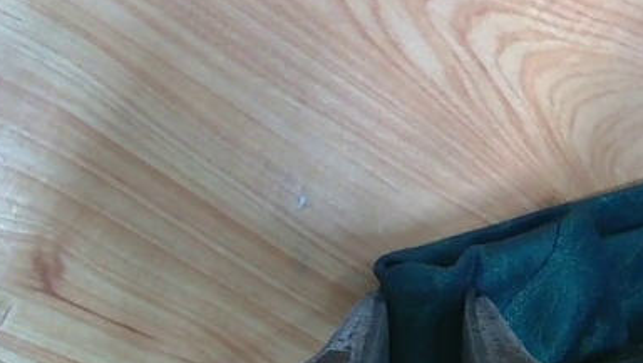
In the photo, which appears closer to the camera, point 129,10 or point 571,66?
point 129,10

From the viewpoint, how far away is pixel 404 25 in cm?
14.6

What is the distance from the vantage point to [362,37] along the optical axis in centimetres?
14.4

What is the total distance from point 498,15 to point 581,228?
0.165 feet

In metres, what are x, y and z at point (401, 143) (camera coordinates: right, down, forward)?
(0.017, -0.008, 0.149)

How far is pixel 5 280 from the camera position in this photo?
0.130 meters

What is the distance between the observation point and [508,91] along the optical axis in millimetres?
155

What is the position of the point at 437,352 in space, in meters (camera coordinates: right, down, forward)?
(0.023, 0.034, 0.142)

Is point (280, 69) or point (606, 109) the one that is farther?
point (606, 109)

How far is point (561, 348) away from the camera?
151 millimetres

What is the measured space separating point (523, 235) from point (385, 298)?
3.6cm

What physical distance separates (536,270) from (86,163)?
9.1 cm

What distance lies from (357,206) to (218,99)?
34mm

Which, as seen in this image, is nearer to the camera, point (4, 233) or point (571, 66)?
point (4, 233)

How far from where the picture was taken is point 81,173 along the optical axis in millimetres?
132

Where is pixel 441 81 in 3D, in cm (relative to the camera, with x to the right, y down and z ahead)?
(2.5, -2.1, 15.0)

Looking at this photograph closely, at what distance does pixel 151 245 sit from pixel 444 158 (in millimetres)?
61

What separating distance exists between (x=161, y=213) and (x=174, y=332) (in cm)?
2.3

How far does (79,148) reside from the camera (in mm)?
131

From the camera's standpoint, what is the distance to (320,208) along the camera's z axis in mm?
146

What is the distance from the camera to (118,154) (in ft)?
0.437
